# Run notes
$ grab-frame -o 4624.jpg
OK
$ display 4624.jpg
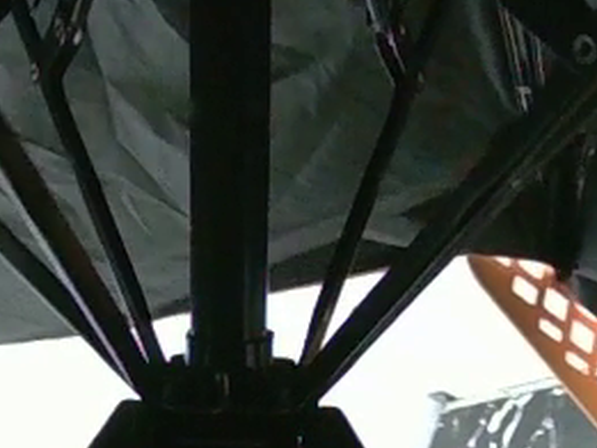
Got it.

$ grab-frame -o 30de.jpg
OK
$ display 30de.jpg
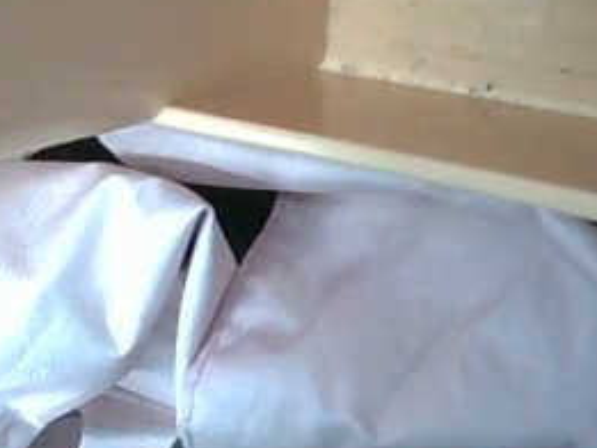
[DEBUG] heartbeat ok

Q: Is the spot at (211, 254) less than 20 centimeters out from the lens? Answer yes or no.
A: Yes
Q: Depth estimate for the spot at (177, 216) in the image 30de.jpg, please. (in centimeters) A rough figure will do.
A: 13 centimeters
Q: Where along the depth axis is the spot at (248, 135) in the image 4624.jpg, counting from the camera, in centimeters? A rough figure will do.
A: 12 centimeters
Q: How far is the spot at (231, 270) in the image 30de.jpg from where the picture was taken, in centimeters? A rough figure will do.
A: 13 centimeters
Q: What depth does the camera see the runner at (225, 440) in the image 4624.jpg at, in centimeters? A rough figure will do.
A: 13 centimeters
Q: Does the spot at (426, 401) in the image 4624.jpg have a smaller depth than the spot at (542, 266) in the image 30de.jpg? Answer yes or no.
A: No
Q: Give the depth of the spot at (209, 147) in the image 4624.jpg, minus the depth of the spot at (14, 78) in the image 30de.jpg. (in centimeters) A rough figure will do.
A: 3 centimeters
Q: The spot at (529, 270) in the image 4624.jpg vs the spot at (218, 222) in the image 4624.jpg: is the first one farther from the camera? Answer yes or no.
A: Yes
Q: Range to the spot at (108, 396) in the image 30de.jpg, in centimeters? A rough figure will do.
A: 15 centimeters
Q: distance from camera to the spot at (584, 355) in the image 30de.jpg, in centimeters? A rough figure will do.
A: 12 centimeters
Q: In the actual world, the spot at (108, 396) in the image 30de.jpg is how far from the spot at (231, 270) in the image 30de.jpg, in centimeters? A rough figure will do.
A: 3 centimeters
